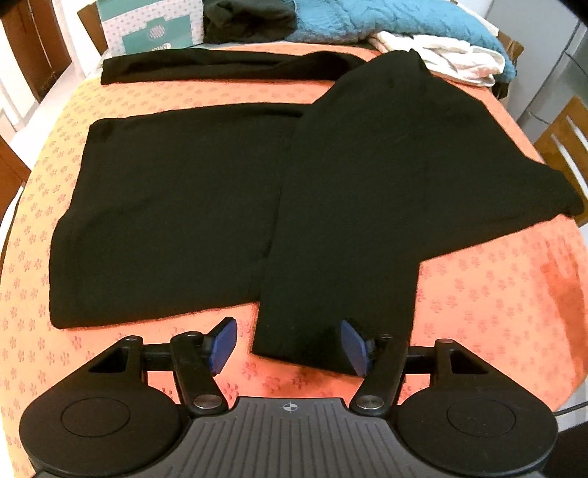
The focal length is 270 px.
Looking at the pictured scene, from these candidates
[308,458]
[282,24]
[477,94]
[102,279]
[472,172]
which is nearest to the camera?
[308,458]

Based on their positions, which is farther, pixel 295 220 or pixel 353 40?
pixel 353 40

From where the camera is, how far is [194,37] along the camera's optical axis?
327 mm

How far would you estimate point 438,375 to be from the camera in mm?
68

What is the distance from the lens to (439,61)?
13.80 inches

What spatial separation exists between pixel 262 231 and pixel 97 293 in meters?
0.13

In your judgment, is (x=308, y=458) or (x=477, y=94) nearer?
(x=308, y=458)

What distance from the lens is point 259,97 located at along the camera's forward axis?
27.6cm

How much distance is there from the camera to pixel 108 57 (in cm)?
26.9

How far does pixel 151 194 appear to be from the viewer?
197 millimetres

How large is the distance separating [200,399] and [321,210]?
0.17 meters

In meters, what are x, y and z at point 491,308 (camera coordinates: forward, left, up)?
(0.199, -0.180, -0.048)

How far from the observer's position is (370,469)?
3.9 cm

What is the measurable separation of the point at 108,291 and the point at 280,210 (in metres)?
0.14

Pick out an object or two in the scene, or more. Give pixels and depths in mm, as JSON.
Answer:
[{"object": "orange tablecloth", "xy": [496, 302], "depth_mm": 202}, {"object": "black long-sleeved garment", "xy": [257, 177], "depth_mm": 212}]

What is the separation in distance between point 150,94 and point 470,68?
0.54m

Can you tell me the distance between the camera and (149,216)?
190 mm

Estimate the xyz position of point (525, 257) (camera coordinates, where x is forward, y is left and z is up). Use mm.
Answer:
(229, -263, -1)
